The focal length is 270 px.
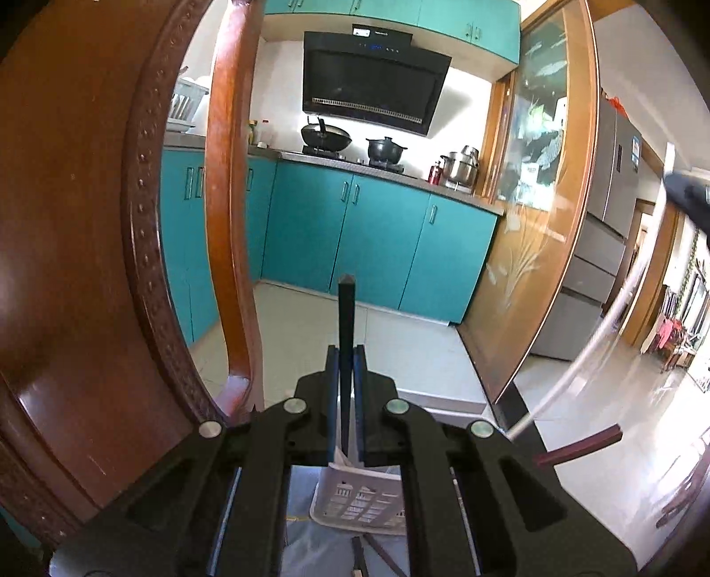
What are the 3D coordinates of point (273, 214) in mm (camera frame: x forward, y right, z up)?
(1466, -389, 405)

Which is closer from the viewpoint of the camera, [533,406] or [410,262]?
[533,406]

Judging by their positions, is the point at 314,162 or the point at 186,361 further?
the point at 314,162

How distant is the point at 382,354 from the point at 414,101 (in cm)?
155.0

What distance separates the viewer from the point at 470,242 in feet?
4.541

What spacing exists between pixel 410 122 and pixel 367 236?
86.0 cm

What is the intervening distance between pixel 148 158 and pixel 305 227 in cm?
138.7

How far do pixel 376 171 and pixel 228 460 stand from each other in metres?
1.411

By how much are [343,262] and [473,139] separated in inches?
50.06

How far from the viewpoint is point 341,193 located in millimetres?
1380

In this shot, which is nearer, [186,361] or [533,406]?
[186,361]

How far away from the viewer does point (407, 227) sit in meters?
1.405

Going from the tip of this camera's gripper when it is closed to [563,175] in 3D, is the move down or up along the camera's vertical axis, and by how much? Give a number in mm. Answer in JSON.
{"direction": "up", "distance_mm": 530}

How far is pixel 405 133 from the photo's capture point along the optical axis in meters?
1.613

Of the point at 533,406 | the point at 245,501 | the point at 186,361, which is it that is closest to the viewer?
the point at 245,501

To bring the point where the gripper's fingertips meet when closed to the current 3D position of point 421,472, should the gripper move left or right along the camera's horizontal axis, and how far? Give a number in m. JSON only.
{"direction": "right", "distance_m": 0.019}

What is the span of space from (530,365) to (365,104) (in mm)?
1954

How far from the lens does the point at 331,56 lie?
1.337 m

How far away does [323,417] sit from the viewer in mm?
78

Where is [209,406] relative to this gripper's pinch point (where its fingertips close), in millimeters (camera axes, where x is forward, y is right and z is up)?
(60, -110, -63)

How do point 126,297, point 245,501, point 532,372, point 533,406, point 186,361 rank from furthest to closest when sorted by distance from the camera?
1. point 532,372
2. point 533,406
3. point 186,361
4. point 126,297
5. point 245,501

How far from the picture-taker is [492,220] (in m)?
1.329

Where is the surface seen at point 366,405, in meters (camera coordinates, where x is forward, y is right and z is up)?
(0.084, 0.008, -0.039)

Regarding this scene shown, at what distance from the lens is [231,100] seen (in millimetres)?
212

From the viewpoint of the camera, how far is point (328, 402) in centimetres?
8.5

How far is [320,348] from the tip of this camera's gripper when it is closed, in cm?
109.7

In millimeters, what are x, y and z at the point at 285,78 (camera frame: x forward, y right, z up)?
(1499, -409, 1477)
